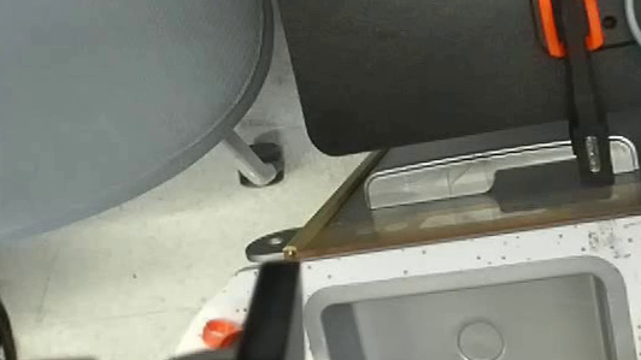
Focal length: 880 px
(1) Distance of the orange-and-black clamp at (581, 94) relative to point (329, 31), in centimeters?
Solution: 14.6 centimeters
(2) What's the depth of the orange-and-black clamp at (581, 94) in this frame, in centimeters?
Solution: 43.7 centimeters
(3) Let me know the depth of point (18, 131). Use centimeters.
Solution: 86.2 centimeters
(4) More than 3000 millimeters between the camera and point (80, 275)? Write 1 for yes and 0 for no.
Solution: 0
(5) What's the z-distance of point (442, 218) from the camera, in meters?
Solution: 0.730 meters
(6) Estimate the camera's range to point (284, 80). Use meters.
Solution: 1.263 meters
